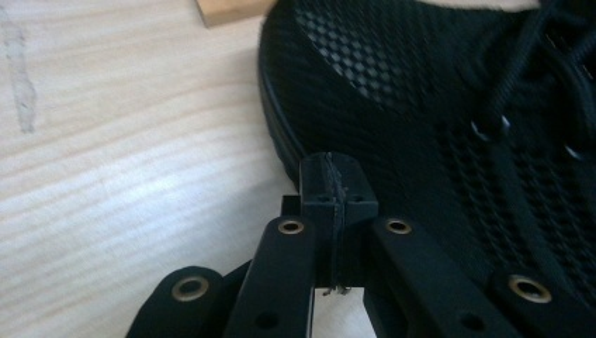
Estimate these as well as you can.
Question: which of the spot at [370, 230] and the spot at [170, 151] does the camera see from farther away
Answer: the spot at [170, 151]

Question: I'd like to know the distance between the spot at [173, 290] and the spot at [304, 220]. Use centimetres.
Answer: About 3.4 cm, straight-line.

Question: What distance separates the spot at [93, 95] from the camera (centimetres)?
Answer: Its depth is about 15.4 cm.

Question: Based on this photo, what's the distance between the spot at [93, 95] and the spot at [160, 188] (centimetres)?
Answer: Around 6.5 cm, point to point.

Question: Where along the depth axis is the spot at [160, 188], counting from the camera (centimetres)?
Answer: Roughly 13.6 cm from the viewpoint.

